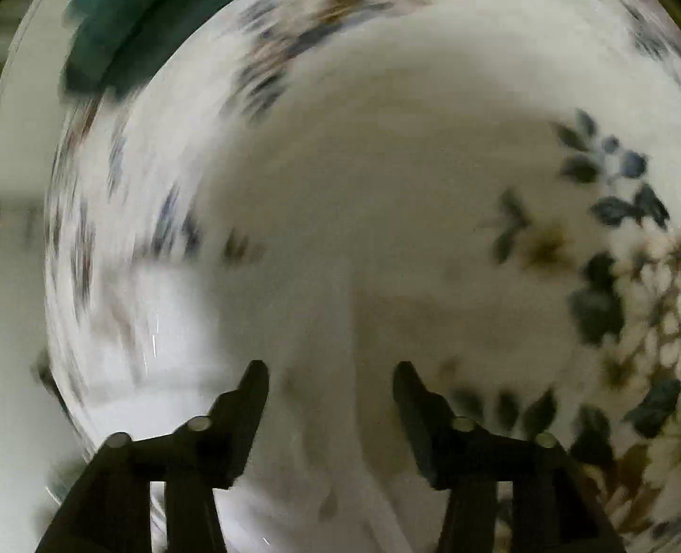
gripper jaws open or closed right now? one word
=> Open
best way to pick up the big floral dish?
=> Grip it gently by the rim and keep it level, since it may be breakable.
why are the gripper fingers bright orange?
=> They aren't orange, the gripper fingers are black.
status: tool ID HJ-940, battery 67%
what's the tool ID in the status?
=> The tool ID is HJ-940.
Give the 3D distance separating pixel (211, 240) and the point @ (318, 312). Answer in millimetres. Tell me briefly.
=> Straight line: 123 millimetres.
